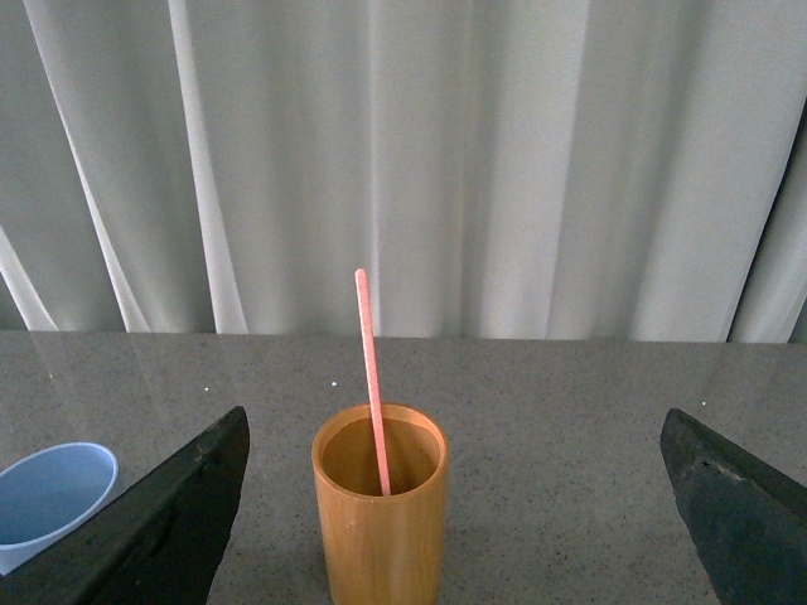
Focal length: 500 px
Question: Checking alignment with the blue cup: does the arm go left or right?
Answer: left

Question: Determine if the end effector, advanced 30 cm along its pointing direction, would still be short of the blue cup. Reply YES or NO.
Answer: NO.

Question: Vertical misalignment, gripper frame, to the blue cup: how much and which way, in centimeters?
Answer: down by 21.1

